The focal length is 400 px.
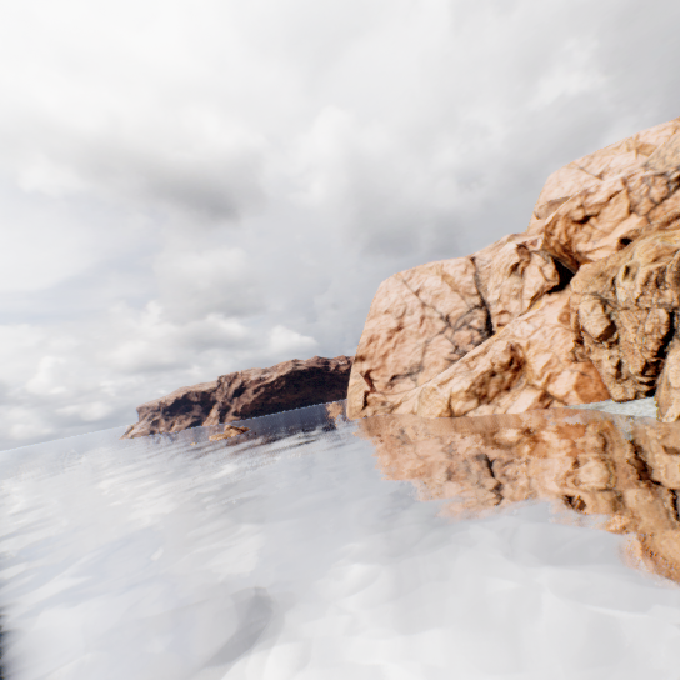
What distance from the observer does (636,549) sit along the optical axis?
13.7m

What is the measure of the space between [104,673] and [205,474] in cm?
3291

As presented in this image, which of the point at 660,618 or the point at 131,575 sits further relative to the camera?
the point at 131,575

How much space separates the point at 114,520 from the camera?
32.7 m

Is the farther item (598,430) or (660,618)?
(598,430)

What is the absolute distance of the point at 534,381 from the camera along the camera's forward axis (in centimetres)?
4587

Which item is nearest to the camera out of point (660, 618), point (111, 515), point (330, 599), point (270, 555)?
point (660, 618)

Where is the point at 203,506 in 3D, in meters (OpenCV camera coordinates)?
(-10.65, 13.10, 31.30)

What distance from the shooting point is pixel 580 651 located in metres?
9.78

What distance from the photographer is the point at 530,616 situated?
11.4 metres

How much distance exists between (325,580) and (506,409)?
35.5m

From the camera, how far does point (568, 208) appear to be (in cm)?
5282

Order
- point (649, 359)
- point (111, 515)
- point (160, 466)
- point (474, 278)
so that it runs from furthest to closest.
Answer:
point (474, 278) > point (160, 466) > point (111, 515) > point (649, 359)

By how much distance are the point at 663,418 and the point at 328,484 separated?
82.6 ft

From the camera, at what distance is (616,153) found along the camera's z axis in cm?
7132

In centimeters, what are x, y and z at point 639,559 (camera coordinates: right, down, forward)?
(1009, 741, 1307)

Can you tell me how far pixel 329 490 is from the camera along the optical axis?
2865 centimetres

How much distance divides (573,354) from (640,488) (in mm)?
29688

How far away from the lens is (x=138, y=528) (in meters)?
29.0

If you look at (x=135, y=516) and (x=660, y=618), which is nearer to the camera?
(x=660, y=618)

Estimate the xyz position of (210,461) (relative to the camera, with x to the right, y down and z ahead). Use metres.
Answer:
(-17.19, 16.39, 53.56)

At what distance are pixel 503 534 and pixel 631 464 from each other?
10611 mm

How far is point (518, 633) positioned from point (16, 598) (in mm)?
24266
